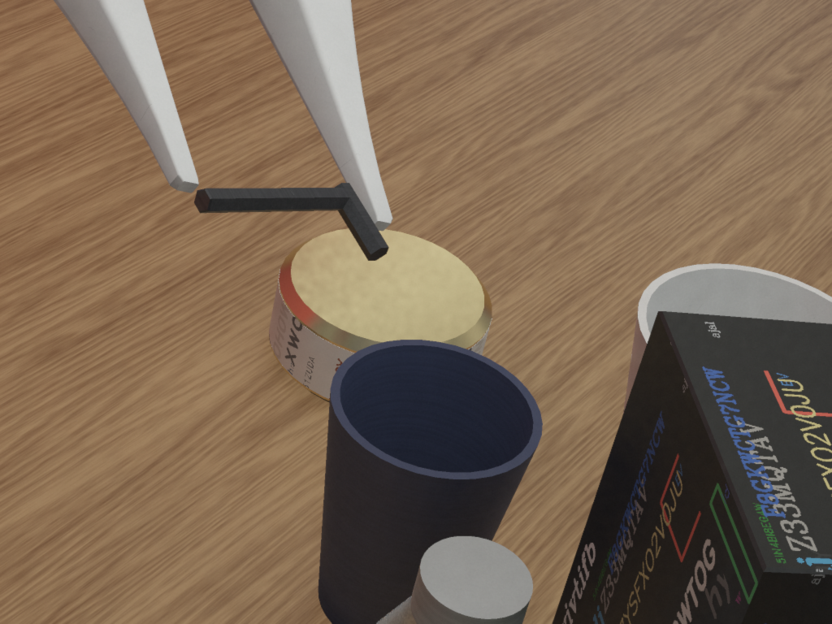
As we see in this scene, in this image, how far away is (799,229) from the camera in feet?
2.85

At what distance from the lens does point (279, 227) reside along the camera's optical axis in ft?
2.57

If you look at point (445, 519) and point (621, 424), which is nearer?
point (621, 424)

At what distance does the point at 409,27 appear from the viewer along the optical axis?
3.153 ft

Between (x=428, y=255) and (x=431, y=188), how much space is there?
0.377 ft

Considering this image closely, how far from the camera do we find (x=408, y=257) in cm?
72.0

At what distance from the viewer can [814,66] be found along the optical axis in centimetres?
102.0

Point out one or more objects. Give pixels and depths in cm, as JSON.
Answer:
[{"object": "can", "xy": [370, 303], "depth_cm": 69.0}]

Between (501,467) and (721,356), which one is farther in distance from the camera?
(501,467)

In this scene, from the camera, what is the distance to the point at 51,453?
63.9cm

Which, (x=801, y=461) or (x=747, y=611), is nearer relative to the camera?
(x=747, y=611)

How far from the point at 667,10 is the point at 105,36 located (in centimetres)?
66.7

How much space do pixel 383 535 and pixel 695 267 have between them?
0.547ft

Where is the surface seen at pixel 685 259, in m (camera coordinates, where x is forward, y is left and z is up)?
(0.827, -0.124, 0.024)

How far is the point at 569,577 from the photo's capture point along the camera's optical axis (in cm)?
54.2

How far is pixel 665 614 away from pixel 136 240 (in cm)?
35.9

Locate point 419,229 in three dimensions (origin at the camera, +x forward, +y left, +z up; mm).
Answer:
(804, -2, 37)

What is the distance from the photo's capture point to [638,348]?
0.61 m
